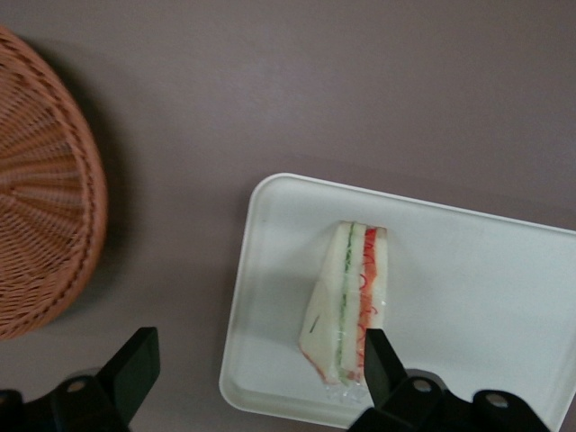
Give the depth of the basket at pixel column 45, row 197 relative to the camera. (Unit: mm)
The basket at pixel column 45, row 197 sits about 330 millimeters away.
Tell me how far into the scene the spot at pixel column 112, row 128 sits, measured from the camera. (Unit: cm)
Roughly 32.7 centimeters.
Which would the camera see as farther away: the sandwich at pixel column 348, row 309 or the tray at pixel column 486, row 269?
It would be the tray.
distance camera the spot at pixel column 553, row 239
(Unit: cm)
The depth is 34.3 centimeters.
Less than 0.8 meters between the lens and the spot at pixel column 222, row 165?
Yes.
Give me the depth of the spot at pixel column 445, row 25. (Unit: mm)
304 millimeters or so.
